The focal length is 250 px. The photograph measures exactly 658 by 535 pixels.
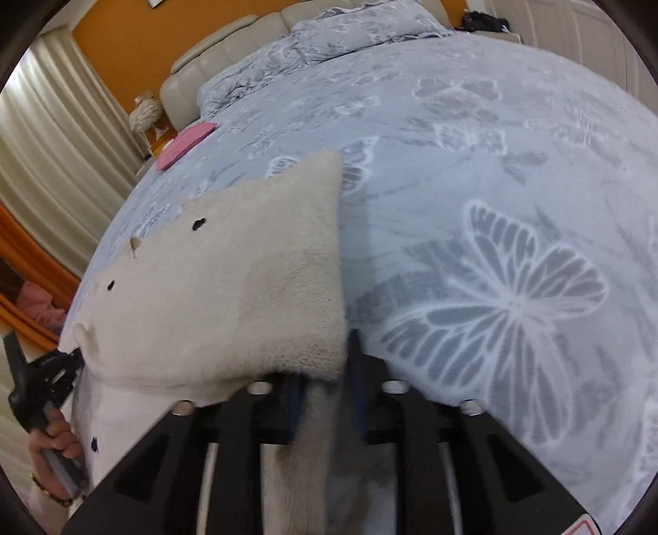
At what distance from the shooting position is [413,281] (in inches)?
5.38

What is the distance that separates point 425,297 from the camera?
0.129m

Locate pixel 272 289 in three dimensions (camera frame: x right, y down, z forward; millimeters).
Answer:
(-30, 6, 132)

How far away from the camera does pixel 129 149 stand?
137.4cm

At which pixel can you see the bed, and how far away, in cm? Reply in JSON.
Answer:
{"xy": [513, 205], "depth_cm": 13.5}

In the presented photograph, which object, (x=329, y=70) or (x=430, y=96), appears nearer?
(x=430, y=96)

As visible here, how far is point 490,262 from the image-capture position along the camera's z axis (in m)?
0.123

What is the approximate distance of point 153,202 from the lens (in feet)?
1.564

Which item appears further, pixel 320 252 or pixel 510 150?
pixel 510 150

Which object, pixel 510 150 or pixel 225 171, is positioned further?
pixel 225 171

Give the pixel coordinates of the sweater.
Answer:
(230, 288)

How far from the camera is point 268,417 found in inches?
2.72

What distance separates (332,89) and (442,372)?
0.555 metres

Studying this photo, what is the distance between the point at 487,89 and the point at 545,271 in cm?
32.2

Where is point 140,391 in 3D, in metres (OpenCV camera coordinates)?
(-0.163, 0.098, 0.158)

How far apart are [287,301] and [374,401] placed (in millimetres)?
64

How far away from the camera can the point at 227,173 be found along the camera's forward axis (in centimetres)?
34.6

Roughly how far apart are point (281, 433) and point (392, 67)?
65.4 centimetres

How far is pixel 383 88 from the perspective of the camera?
33.9 cm
